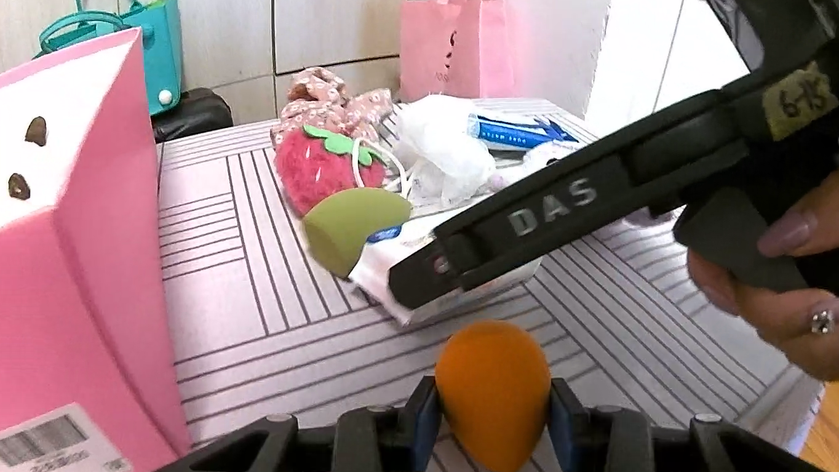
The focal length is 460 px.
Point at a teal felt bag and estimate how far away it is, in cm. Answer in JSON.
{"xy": [157, 18], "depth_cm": 53.0}
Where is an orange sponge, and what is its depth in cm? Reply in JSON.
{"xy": [491, 368], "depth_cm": 13.5}
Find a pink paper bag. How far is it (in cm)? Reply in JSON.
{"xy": [457, 49], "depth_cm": 75.5}
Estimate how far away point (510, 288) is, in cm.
23.7
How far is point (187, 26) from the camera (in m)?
0.705
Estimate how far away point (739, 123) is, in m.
0.091
